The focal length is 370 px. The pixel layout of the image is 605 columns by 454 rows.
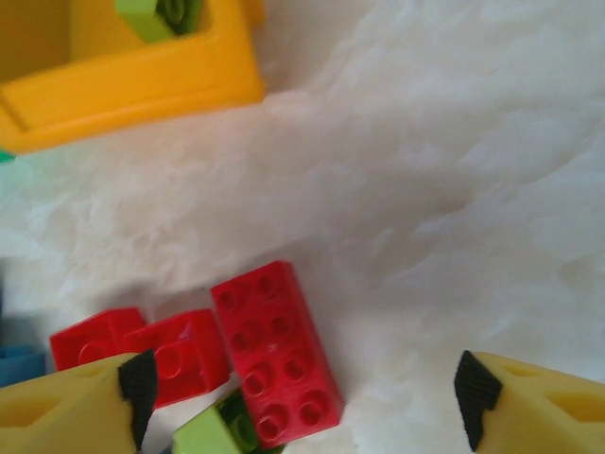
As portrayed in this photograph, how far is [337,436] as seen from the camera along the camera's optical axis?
0.149 metres

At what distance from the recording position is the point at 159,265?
0.176m

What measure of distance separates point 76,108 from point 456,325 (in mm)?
177

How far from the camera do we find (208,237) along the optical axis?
17.3 centimetres

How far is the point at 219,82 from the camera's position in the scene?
0.476 feet

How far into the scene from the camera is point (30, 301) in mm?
189

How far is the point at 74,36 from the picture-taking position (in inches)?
7.96

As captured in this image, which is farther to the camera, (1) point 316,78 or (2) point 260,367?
(1) point 316,78

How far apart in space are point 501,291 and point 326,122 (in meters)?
0.101

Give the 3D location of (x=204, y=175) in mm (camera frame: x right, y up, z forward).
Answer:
(-47, 27, 177)

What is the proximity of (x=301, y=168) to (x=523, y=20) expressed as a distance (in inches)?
4.43

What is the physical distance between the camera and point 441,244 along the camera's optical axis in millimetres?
150

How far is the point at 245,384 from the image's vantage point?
13.7 cm

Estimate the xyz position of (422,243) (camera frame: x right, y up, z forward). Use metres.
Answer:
(0.049, -0.005, 0.152)

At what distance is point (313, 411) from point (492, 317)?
77 millimetres

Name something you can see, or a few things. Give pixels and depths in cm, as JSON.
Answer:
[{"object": "red brick", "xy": [274, 350], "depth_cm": 13.9}]

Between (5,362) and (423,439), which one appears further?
(5,362)

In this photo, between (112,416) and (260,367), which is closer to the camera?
(112,416)
